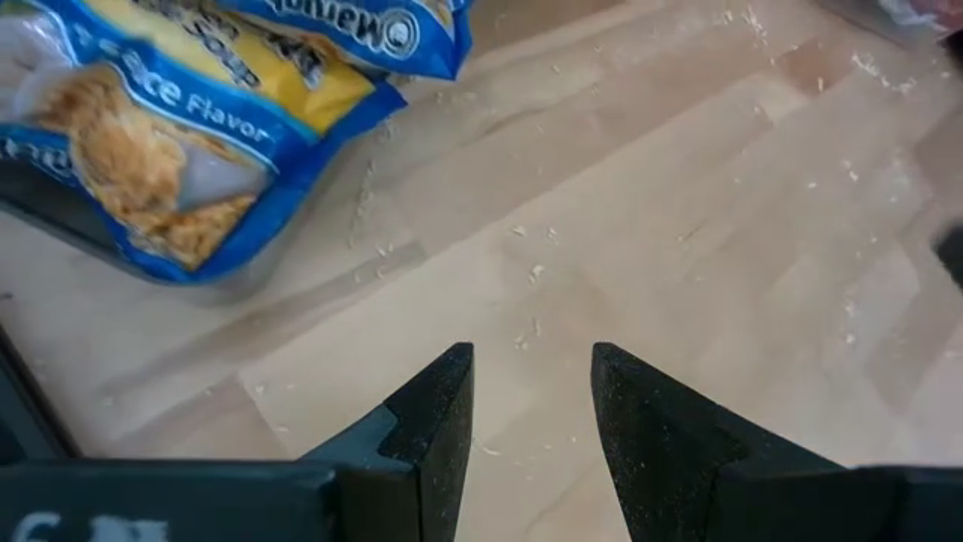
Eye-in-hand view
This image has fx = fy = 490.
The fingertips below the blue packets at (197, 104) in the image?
Yes
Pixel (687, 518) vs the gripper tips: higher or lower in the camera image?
Lower
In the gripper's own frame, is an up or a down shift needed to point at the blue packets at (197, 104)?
Up
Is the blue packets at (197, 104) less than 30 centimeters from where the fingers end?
Yes
